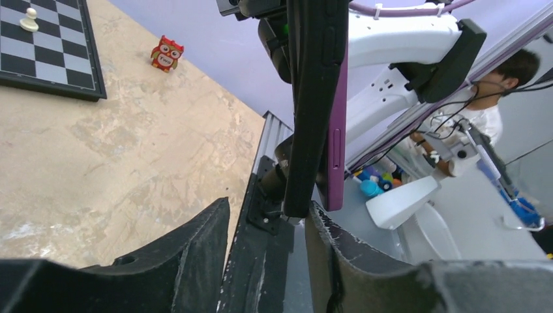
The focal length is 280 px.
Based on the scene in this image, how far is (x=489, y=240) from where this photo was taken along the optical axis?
229.7cm

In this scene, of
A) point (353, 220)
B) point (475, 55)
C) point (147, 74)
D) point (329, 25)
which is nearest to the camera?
point (329, 25)

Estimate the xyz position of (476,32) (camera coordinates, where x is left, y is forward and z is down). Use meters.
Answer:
(-0.243, 0.344, -0.158)

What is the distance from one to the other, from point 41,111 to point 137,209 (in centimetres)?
19.0

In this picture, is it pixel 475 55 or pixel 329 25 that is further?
pixel 475 55

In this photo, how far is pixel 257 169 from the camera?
0.62 metres

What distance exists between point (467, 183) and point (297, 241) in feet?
9.09

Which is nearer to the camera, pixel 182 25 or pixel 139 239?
pixel 139 239

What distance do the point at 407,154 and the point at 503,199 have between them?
5.263 feet

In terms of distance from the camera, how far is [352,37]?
0.30 m

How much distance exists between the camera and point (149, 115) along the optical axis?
0.51 meters

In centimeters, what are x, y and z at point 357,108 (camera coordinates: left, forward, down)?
(-12.7, 46.3, -8.3)

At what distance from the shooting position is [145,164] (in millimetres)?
446

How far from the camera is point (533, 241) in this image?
2.09m

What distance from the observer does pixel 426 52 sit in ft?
1.18

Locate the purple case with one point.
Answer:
[336,137]

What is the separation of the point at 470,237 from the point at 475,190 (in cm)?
46.6

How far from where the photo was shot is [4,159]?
1.064ft
